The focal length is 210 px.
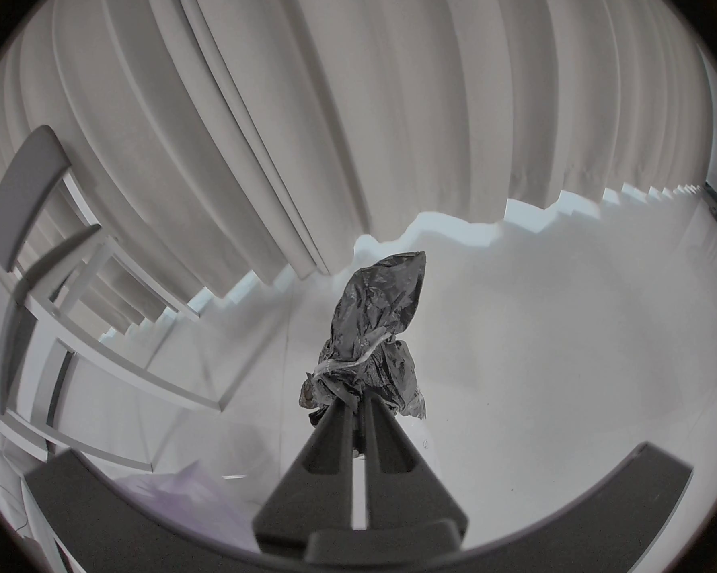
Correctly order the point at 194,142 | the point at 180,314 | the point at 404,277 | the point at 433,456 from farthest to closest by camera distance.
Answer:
1. the point at 180,314
2. the point at 194,142
3. the point at 433,456
4. the point at 404,277

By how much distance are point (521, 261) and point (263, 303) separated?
2.150 ft

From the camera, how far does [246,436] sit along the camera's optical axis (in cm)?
31.7

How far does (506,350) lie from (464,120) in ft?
1.402

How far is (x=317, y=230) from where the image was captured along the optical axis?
0.408m

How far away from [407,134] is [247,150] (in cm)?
31.3

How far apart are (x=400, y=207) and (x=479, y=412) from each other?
16.89 inches

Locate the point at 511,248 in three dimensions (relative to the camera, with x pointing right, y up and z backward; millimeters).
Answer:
(365, 90, -424)

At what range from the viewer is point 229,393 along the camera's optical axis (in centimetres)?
38.7

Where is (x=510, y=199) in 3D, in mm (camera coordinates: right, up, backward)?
(425, 242, -472)

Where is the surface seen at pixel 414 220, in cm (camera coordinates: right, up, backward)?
(16.1, 18.9, -57.0)

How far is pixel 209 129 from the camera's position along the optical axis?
24.9 centimetres

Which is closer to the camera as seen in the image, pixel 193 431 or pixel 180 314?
pixel 193 431

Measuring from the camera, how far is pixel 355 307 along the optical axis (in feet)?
0.295

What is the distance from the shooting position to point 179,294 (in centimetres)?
59.1

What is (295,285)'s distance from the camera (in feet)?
1.813

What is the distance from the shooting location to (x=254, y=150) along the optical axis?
289mm

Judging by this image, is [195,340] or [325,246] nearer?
[325,246]

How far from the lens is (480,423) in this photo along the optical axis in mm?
245

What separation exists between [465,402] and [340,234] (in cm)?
39.4

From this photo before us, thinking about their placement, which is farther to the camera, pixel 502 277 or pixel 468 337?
pixel 502 277

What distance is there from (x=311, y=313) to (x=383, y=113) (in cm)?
44.0

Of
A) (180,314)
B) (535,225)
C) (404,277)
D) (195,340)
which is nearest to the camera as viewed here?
(404,277)
